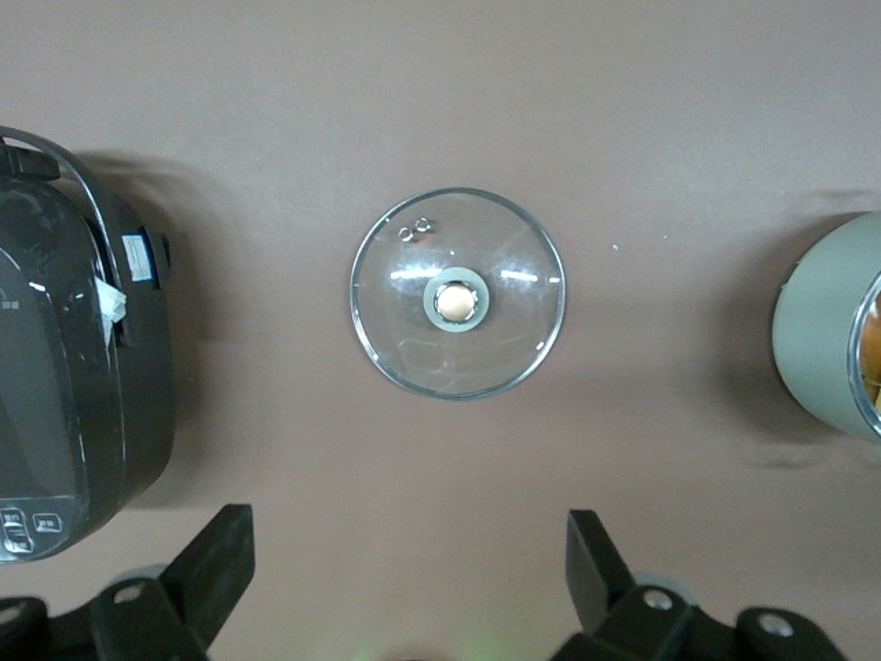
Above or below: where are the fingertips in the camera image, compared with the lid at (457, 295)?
Below.
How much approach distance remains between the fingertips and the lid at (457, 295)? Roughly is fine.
39 cm.
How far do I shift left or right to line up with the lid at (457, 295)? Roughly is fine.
Right by 2 cm.
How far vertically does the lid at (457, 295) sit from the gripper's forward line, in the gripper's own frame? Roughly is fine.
Up by 7 cm.
